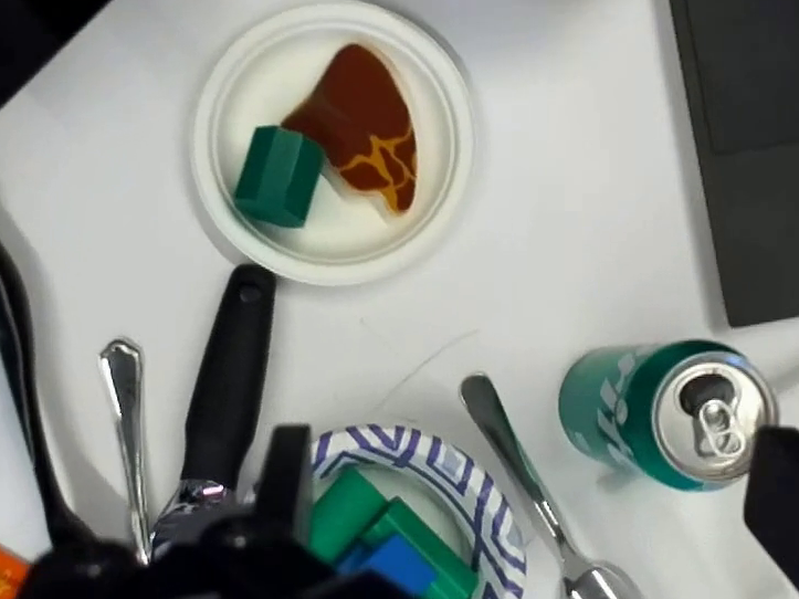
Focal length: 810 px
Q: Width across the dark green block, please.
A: 1.5 in.
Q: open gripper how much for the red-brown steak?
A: 2.7 in.
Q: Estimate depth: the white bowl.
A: 16.0 in.
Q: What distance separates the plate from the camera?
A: 17.4 in.
